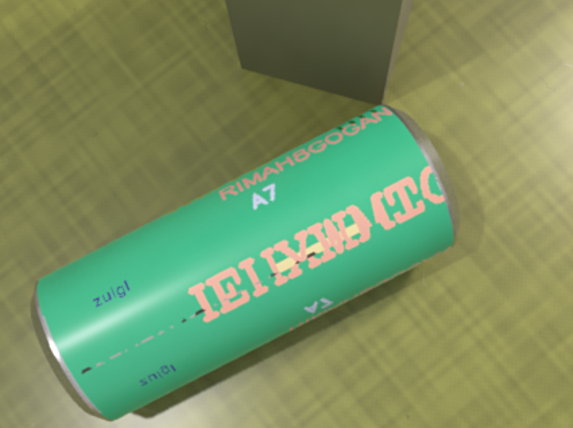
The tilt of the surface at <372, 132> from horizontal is 32°.
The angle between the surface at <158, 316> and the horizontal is 17°.
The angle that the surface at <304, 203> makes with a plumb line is 84°.
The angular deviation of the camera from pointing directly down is 14°.
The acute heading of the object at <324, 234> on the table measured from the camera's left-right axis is 27°.
